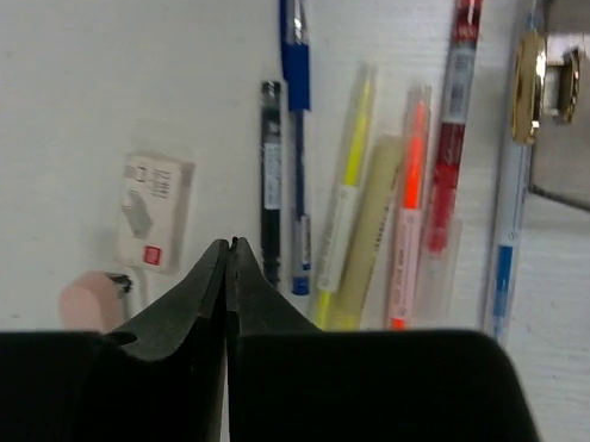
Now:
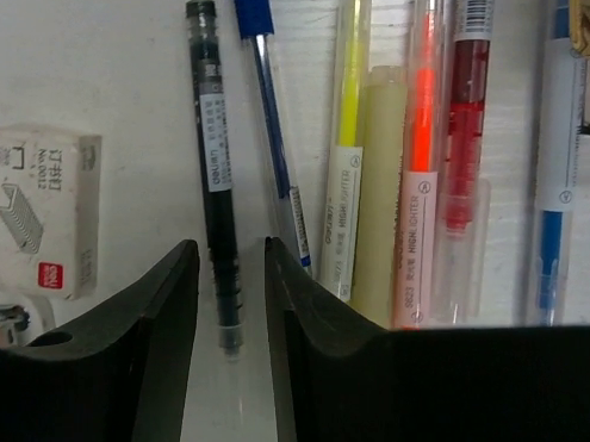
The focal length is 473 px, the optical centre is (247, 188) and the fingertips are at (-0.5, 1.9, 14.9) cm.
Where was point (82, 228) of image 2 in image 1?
[177, 224]
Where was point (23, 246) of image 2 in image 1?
[136, 233]
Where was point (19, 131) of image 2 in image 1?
[143, 156]
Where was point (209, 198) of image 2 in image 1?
[264, 213]
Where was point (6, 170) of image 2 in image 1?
[132, 182]
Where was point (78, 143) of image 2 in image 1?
[180, 168]
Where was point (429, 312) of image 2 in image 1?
[411, 309]
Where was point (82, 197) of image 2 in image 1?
[180, 203]
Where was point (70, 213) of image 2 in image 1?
[170, 214]
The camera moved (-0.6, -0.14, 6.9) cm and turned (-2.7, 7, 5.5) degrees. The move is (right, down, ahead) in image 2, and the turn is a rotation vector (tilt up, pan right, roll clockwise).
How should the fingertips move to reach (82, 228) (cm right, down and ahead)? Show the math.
Same point in image 1: (177, 224)
Lens distortion: small
Without the rotation = (177, 224) rotated by (2.7, -7, -5.5) degrees = (120, 212)
Parallax in x = 120 - 82 = 38 px
Pixels from centre = 120 - 247 = -127 px
Depth = (focal length * move right - pixels from centre * move ahead) / parallax = (473 * (-0.6) - (-127) * 6.9) / 38 = (-283.8 - (-876.3)) / 38 = 592.5 / 38 = 15.6 cm
Right of the camera = (x - centre x) * depth / focal length = (82 - 247) * 15.6 / 473 = -5.4 cm
Down from the camera = (y - centre y) * depth / focal length = (228 - 188) * 15.6 / 473 = 1.3 cm
From the fingertips = (right, down, depth) - fingertips = (-5.4, 1.3, 15.6) - (-0.5, 1.9, 14.9) = (-4.9, -0.6, 0.7) cm
Is that point where the fingertips would close? maybe
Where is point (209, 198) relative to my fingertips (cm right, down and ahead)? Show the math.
Same point in image 1: (264, 213)
Lens distortion: small
Without the rotation = (264, 213) rotated by (2.7, -7, -5.5) degrees = (207, 192)
Parallax in y = 192 - 198 = -6 px, too small to triangulate
Depth by eye: about 14.7 cm
Right of the camera = (x - centre x) * depth / focal length = (209 - 247) * 14.7 / 473 = -1.2 cm
Down from the camera = (y - centre y) * depth / focal length = (198 - 188) * 14.7 / 473 = 0.3 cm
From the fingertips = (right, down, depth) - fingertips = (-1.2, 0.3, 14.7) - (-0.5, 1.9, 14.9) = (-0.7, -1.6, -0.2) cm
Is that point where the fingertips would close? maybe
